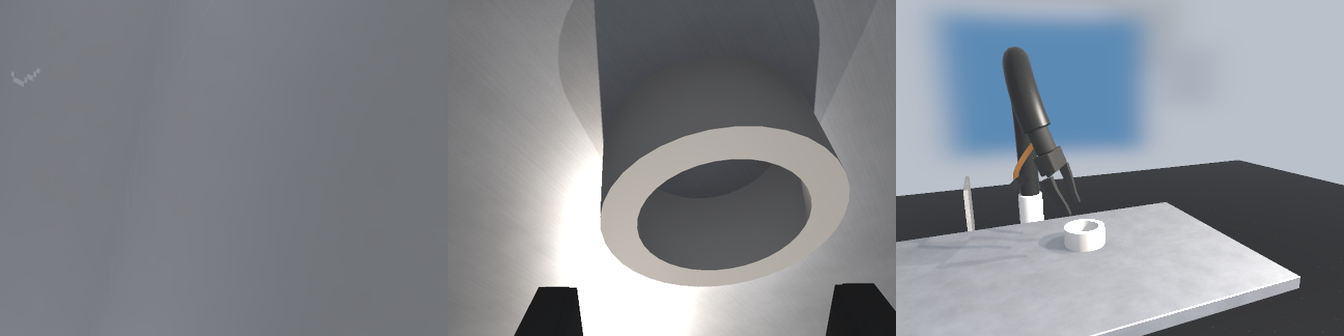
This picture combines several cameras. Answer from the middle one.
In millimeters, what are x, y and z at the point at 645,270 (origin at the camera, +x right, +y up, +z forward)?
(-13, -50, 208)

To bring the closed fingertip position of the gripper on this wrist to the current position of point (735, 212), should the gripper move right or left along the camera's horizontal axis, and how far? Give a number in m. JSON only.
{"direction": "right", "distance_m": 0.025}

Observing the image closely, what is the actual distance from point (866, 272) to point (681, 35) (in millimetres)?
244

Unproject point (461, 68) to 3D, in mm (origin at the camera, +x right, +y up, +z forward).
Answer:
(-88, 42, 176)

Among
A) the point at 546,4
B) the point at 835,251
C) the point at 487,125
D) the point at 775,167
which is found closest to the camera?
the point at 546,4

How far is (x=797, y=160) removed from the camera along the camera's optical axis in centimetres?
16.3

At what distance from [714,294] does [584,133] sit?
182 mm

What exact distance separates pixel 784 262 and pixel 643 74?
0.378 ft

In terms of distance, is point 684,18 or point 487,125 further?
point 487,125

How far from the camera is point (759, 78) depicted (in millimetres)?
175

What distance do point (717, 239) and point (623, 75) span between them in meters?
0.099

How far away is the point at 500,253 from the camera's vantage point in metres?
0.268

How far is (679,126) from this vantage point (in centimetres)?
15.4

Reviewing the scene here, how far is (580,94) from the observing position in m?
0.190

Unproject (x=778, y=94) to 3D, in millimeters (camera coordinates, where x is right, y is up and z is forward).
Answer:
(43, 30, 171)

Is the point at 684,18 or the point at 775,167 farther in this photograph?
the point at 775,167

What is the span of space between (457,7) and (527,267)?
17.8cm

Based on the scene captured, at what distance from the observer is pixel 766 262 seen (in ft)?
0.695

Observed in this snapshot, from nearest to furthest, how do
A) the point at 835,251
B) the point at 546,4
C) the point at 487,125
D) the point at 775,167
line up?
the point at 546,4 → the point at 487,125 → the point at 775,167 → the point at 835,251

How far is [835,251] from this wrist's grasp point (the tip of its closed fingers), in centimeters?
19.9

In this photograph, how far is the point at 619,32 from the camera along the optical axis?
0.171m

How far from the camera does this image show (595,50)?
176 mm

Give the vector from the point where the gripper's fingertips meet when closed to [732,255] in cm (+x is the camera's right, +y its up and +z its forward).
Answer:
(2.1, -0.1, 8.9)

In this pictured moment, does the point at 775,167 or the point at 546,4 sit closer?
the point at 546,4

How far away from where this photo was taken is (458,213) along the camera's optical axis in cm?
23.9

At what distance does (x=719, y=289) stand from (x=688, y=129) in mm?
202
